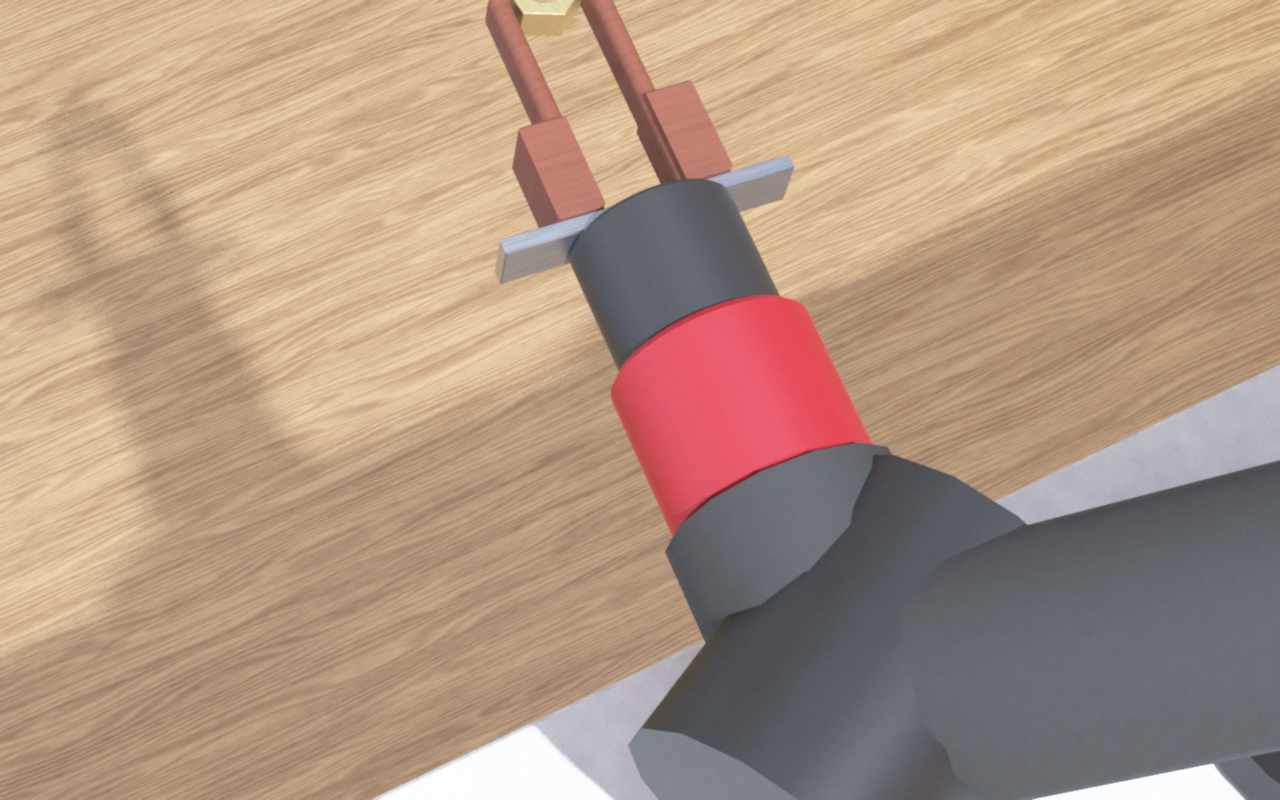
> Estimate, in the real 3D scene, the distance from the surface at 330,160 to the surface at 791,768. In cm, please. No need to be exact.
approx. 140 centimeters
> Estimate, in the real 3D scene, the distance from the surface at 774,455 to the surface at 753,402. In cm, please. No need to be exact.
approx. 2 centimeters
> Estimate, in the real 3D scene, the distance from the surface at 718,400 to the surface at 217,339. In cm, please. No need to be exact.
approx. 124 centimeters
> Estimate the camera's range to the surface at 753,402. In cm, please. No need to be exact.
approx. 82 centimeters
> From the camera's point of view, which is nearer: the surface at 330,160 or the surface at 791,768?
the surface at 791,768
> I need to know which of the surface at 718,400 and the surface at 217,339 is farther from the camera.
the surface at 217,339
